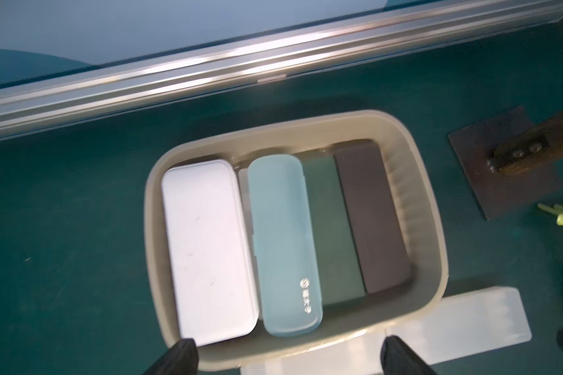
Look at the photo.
If the left and right halves of the photo were swapped, would the part of the dark metal base plate seen at (501, 160) end up in the left half?
=> yes
Suppose the dark metal base plate seen at (501, 160) gets nudged to the right in the picture; would it end up more centred?
=> no
Imagine wiping the image blank with a sideways stroke beginning at the left border. Does the beige storage box seen at (433, 219) vanish ahead of the centre point?
=> no
